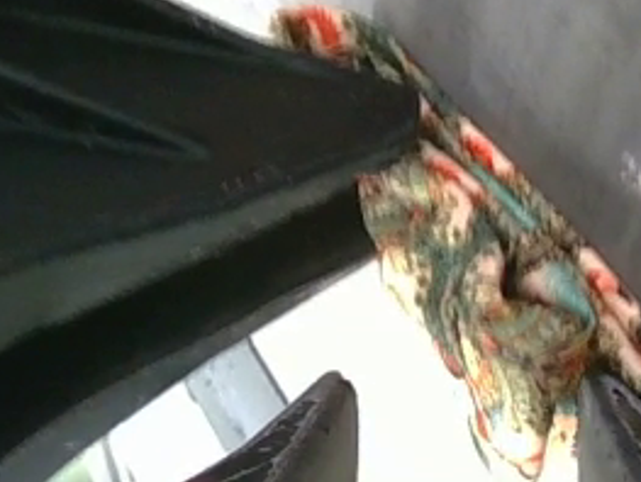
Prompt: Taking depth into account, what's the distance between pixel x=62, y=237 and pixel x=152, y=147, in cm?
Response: 2.1 centimetres

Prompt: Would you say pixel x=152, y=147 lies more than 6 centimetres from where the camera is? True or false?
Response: True

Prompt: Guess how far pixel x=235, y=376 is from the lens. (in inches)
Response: 15.1 inches

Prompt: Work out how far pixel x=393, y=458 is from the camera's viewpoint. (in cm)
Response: 25.8 centimetres

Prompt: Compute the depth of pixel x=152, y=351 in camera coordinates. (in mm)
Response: 149 millimetres

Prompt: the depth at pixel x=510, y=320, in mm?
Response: 143 millimetres

